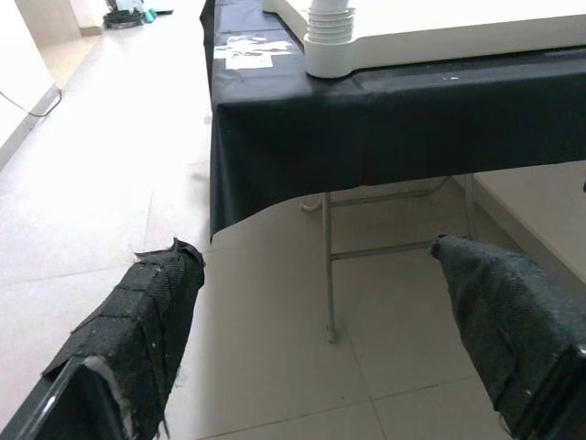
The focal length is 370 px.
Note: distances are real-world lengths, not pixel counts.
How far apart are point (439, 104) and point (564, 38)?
0.203 m

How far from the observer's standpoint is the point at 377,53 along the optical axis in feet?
1.326

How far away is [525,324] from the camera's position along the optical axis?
6.9 cm

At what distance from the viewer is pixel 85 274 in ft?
3.772

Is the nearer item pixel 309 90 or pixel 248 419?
pixel 309 90

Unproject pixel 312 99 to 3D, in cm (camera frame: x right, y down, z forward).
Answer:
(1.6, -11.6, 36.4)

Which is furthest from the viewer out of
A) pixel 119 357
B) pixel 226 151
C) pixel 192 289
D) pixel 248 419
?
pixel 248 419

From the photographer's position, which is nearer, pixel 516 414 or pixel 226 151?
pixel 516 414

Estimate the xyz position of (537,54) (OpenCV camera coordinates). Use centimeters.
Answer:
(28.1, -19.0, 43.3)

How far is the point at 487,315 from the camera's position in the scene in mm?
79

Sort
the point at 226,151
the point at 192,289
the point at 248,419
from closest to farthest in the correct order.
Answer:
the point at 192,289 → the point at 226,151 → the point at 248,419

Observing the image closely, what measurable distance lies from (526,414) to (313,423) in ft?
2.753

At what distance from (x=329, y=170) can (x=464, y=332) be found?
31.5 centimetres

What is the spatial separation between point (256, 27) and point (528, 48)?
383mm

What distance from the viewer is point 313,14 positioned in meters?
0.373

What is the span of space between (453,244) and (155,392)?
79 millimetres

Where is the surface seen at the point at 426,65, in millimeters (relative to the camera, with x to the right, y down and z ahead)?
(147, -173, 421)

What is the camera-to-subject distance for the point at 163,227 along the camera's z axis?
1.304m

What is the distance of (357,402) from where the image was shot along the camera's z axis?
82.8 cm

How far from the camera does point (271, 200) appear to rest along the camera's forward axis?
394 mm

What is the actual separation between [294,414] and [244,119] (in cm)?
69.5

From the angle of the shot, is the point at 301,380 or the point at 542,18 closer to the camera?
the point at 542,18

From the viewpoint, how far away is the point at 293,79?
40.1 cm
